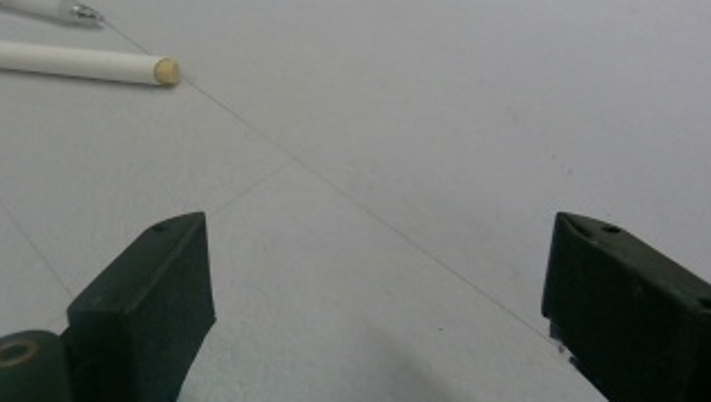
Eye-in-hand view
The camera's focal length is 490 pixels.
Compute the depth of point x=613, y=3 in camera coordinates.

From where the picture was taken, point x=613, y=3 is about 0.288 meters away.

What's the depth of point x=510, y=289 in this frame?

Point x=510, y=289 appears at a camera distance of 0.159 meters.

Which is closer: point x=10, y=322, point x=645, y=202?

Looking at point x=10, y=322 and point x=645, y=202, what sits nearer the lens is point x=10, y=322.

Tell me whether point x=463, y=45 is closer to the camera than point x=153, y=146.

No

